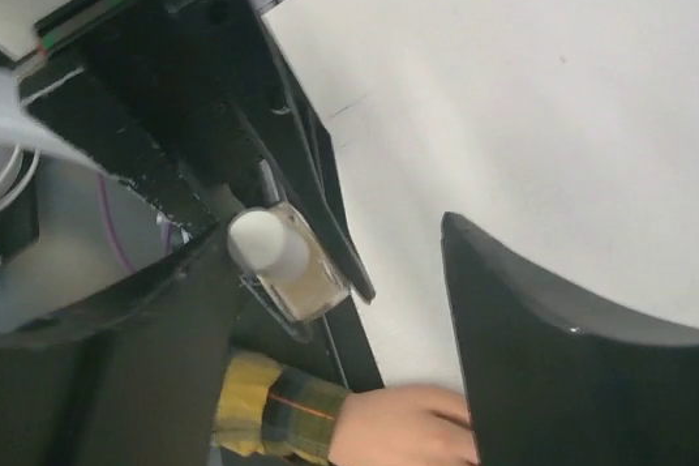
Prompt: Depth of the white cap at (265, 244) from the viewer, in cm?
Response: 15.4 cm.

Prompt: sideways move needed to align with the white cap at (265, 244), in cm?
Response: Left: 2.3 cm.

